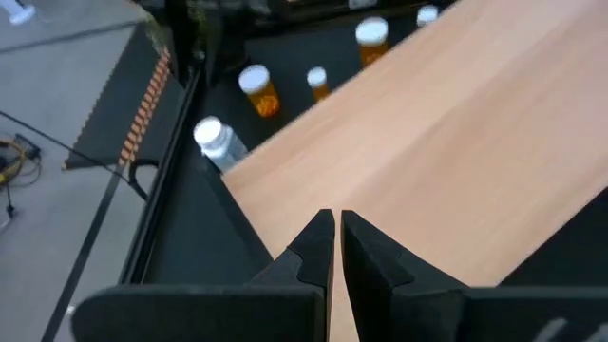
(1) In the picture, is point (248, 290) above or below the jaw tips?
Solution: Below.
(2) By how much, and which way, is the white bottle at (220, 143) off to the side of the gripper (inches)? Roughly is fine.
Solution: Left by 5 in.
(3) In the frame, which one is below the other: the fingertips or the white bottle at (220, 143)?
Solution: The fingertips.
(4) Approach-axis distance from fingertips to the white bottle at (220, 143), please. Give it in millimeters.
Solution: 290 mm.
